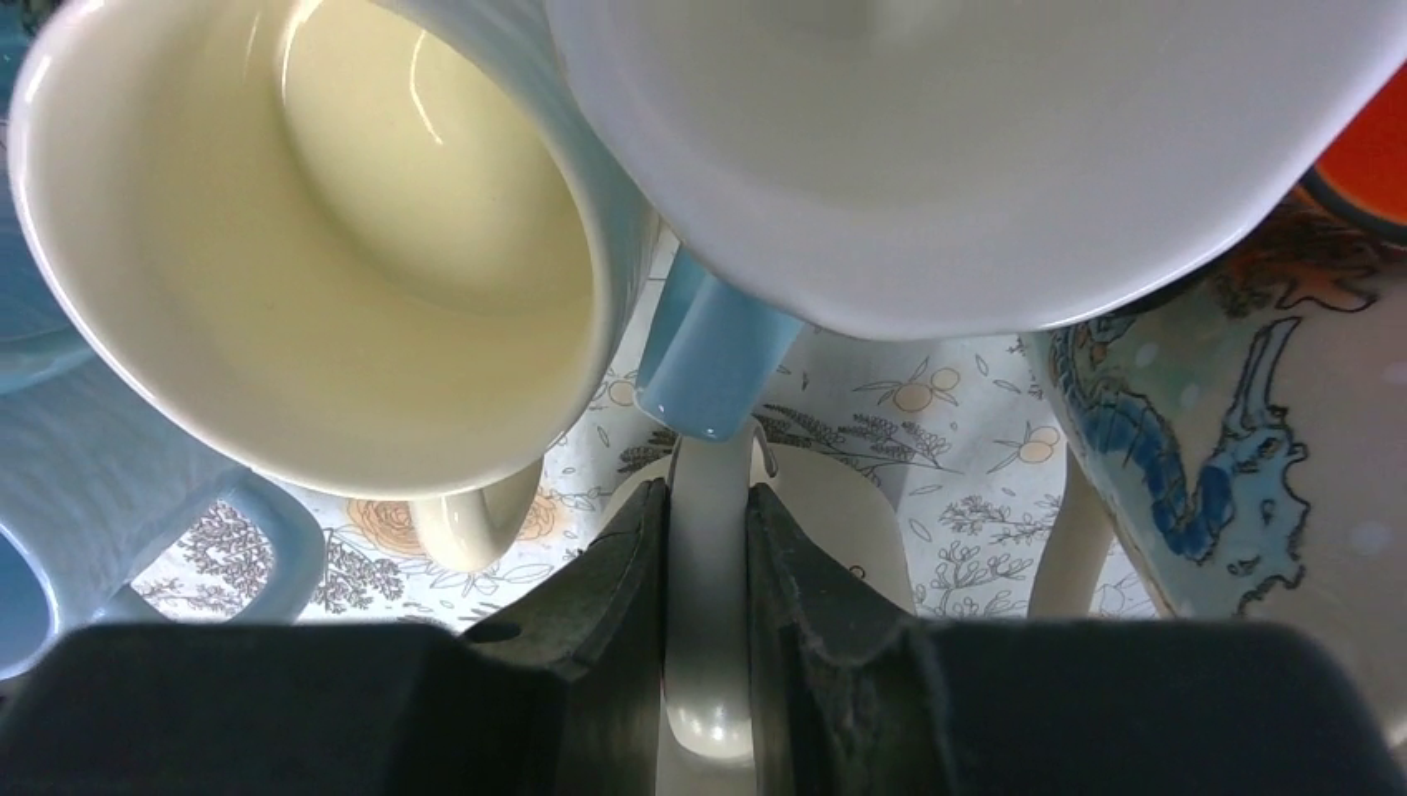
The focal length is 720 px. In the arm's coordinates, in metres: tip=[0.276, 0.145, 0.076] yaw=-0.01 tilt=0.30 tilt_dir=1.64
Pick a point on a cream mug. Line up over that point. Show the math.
Cream mug: at (344, 252)
Spot straight below the gripper: (706, 494)
Offset right in the picture ≈ -0.094 m
Offset up in the picture ≈ 0.031 m
Picture right, in the arm's axes = (cos(yaw), sin(yaw)) = (cos(-0.01), sin(-0.01)) = (1.000, -0.010)
Picture up, in the arm's axes = (-sin(yaw), cos(yaw)) = (0.010, 1.000)
Move = offset right · picture right + offset up · picture up = -0.094 · (1.000, -0.010) + 0.031 · (0.010, 1.000) = (-0.094, 0.032) m
Target = tip + move = (0.276, 0.145) + (-0.094, 0.032) = (0.182, 0.177) m
Length of the move = √((-0.094)² + 0.032²) = 0.099 m
Lined up before the move (within 0.02 m)? 0.099 ≥ 0.02, so no
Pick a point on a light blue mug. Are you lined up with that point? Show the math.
Light blue mug: at (115, 480)
Spot straight below the gripper: (706, 494)
Offset right in the picture ≈ -0.135 m
Offset up in the picture ≈ -0.004 m
Picture right, in the arm's axes = (cos(yaw), sin(yaw)) = (cos(-0.01), sin(-0.01)) = (1.000, -0.010)
Picture up, in the arm's axes = (-sin(yaw), cos(yaw)) = (0.010, 1.000)
Move = offset right · picture right + offset up · picture up = -0.135 · (1.000, -0.010) + (-0.004) · (0.010, 1.000) = (-0.135, -0.003) m
Target = tip + move = (0.276, 0.145) + (-0.135, -0.003) = (0.141, 0.142) m
Length of the move = √((-0.135)² + (-0.003)²) = 0.135 m
Lined up (within 0.02 m)? 0.135 ≥ 0.02, so no
